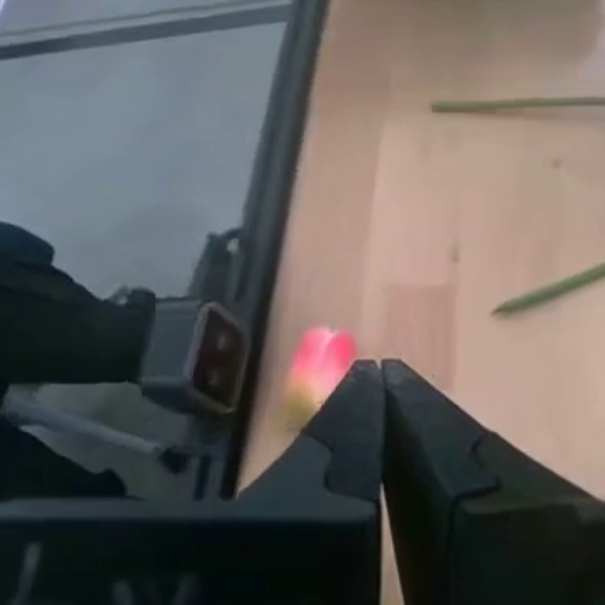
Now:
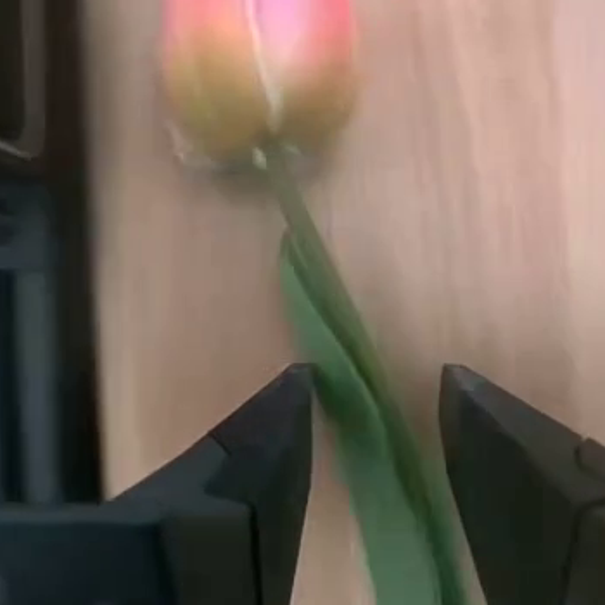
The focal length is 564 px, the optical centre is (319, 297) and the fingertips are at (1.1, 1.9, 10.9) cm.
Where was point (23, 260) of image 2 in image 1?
[216, 453]
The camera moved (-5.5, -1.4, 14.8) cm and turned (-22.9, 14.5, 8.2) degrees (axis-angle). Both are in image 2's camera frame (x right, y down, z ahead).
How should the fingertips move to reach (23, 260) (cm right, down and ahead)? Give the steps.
Match in image 1: (216, 453)
Lens distortion: small
Corrected for the turn = (216, 453) rotated by (22.9, -14.5, -8.2) degrees = (72, 250)
Parallax in x = 72 - 23 = 49 px
Pixels from centre = 72 - 319 = -247 px
Depth = (focal length × move right - pixels from centre × move ahead) / parallax = (564 × (-5.5) - (-247) × 14.8) / 49 = (-3102 - (-3655.6)) / 49 = 553.6 / 49 = 11.3 cm
Right of the camera = (x - centre x) × depth / focal length = (23 - 319) × 11.3 / 564 = -5.9 cm
Down from the camera = (y - centre y) × depth / focal length = (260 - 297) × 11.3 / 564 = -0.7 cm
From the fingertips = (right, down, depth) - fingertips = (-5.9, -0.7, 11.3) - (1.1, 1.9, 10.9) = (-7.0, -2.6, 0.4) cm
Is that point where the fingertips would close? no
